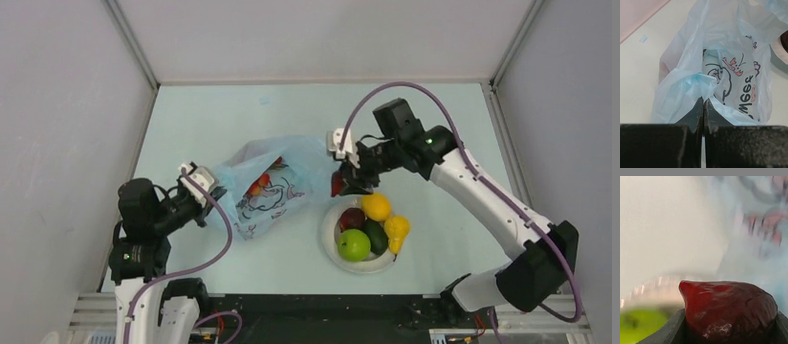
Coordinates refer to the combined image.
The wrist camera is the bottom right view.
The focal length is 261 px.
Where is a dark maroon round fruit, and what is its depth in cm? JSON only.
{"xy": [729, 321], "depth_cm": 11.2}
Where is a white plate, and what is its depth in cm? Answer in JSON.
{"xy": [644, 291], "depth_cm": 32.4}
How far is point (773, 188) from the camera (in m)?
0.382
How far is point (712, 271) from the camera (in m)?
0.366
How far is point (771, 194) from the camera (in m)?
0.381
